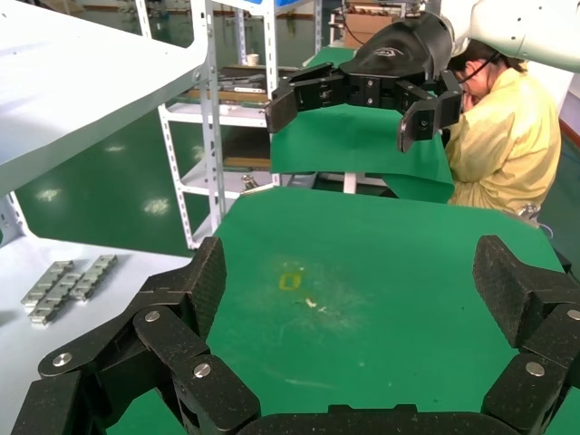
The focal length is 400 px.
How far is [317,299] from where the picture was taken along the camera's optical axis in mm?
561

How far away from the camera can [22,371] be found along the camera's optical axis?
572mm

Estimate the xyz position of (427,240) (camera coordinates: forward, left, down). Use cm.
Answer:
(67.5, -24.2, 4.1)

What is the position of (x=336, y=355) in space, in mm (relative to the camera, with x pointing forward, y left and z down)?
(482, -58, 171)

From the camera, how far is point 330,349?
49.1 centimetres

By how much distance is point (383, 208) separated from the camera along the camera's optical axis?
761 millimetres

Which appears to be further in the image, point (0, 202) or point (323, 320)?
point (0, 202)

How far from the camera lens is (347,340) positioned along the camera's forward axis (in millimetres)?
501

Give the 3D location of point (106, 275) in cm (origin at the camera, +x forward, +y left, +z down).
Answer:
(74.4, 33.3, 10.5)

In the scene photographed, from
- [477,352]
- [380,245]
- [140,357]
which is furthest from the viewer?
[380,245]

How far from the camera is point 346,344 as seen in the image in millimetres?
496

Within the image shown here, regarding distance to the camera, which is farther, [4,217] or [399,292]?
[4,217]

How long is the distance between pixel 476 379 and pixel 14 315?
0.692 meters

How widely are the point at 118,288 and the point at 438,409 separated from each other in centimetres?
55.4

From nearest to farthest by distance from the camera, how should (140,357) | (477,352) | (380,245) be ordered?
1. (140,357)
2. (477,352)
3. (380,245)

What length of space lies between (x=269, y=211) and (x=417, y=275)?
0.966ft

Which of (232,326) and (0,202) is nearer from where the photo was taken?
(232,326)

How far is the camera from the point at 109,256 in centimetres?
77.4

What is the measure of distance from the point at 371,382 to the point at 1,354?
52.9 centimetres

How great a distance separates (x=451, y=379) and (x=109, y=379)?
45.3 cm

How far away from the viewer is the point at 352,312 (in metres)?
0.542

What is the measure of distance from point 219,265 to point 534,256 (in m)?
0.664

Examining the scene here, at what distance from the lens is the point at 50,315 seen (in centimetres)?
64.6
